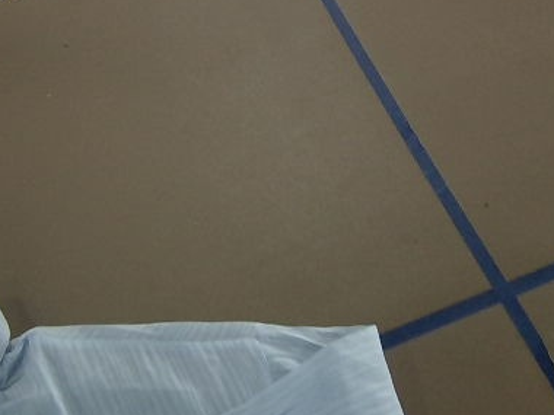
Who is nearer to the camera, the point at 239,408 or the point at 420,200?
point at 239,408

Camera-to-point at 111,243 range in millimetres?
456

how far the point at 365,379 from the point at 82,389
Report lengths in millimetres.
169

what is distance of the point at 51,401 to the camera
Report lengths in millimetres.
404

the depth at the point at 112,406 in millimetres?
401

